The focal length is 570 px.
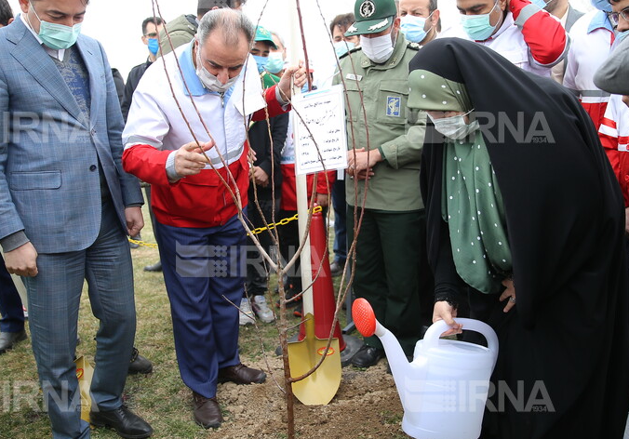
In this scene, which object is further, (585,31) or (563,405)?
(585,31)

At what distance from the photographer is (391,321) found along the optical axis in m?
3.79

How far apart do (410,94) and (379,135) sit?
139cm

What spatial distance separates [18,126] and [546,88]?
7.32 ft

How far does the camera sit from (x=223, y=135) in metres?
3.17

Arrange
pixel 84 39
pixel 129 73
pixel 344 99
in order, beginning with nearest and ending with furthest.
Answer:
pixel 84 39, pixel 344 99, pixel 129 73

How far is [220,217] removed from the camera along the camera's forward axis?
127 inches

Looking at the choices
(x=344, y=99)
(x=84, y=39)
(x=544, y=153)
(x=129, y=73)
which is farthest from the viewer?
(x=129, y=73)

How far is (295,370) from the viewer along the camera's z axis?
11.6 ft

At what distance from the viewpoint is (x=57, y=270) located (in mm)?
2627

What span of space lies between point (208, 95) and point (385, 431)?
2016 mm

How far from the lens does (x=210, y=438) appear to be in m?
3.00

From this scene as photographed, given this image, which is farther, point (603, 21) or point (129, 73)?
point (129, 73)

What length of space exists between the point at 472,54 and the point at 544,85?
0.34m

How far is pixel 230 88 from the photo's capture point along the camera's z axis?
3.17 metres

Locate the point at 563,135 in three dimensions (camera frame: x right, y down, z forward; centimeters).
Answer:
(95, -32, 219)

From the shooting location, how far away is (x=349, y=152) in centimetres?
383

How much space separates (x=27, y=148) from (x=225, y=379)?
1845mm

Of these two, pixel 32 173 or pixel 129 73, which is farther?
pixel 129 73

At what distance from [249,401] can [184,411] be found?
0.38m

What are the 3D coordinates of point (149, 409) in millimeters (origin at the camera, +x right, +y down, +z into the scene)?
(-980, 1130, 3368)

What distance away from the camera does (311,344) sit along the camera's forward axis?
11.9 feet

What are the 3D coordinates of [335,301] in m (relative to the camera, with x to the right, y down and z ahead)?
(0.15, 0.59, 4.08)
